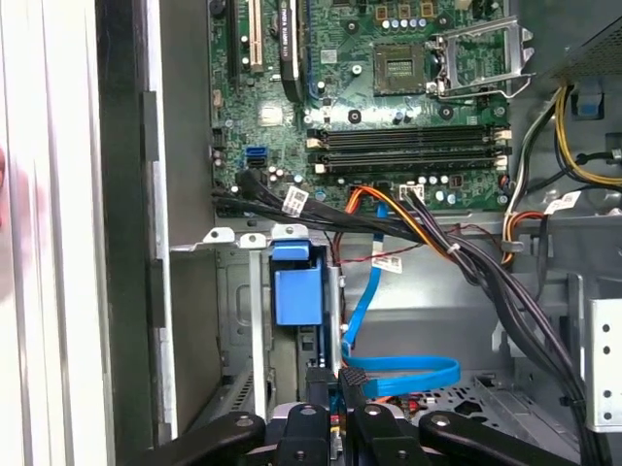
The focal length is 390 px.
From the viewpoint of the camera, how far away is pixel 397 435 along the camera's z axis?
101mm

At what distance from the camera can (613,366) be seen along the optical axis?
0.17 m

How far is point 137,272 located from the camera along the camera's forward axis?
0.560 feet

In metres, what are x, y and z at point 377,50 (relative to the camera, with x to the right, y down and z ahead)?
(0.057, -0.154, 0.317)

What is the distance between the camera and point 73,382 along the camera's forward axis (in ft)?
1.17

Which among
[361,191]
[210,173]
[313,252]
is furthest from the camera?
[210,173]

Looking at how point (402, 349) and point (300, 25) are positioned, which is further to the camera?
point (402, 349)

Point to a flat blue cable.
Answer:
(408, 383)

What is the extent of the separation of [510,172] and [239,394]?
281 millimetres

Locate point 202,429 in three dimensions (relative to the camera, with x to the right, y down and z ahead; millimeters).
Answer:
(-29, 52, 104)

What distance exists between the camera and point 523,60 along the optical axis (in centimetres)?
28.8

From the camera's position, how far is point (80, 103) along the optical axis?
13.89 inches

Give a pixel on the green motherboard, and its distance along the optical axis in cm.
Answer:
(388, 97), 32.0 cm

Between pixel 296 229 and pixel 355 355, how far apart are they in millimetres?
198

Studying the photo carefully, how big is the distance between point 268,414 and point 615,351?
164mm

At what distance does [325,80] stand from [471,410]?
0.934ft

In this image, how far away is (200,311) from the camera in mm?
285

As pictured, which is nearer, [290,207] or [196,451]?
[196,451]

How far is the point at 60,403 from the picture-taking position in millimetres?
357
